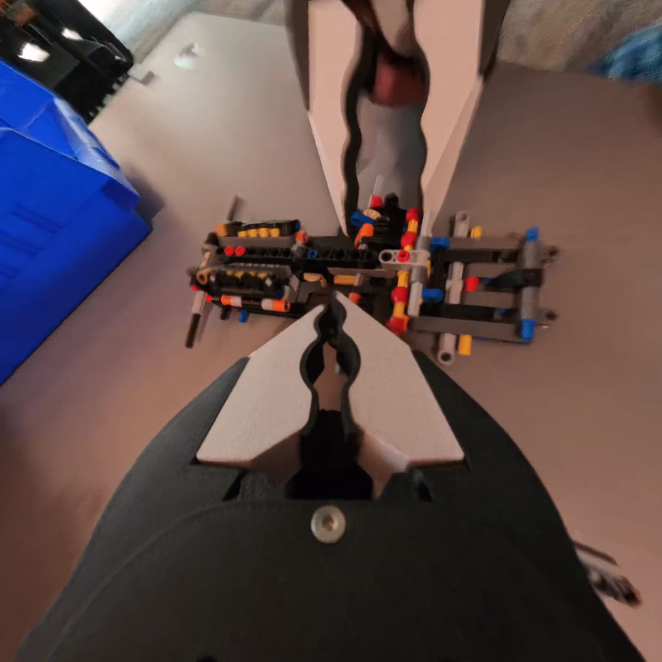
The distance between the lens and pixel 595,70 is 25.8 centimeters.
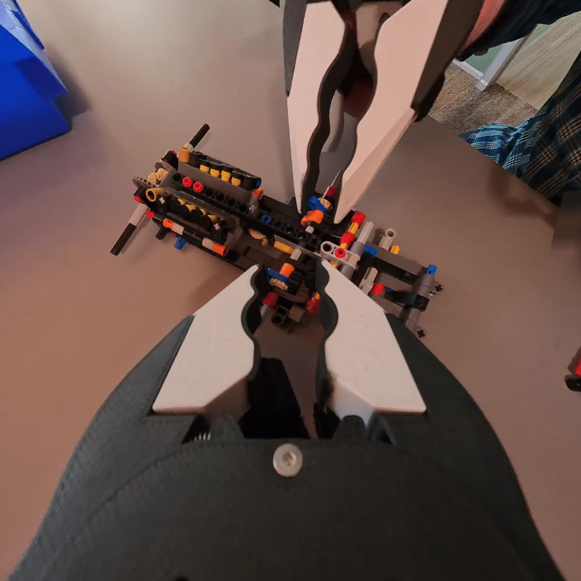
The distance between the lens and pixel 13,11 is 17.7 centimeters.
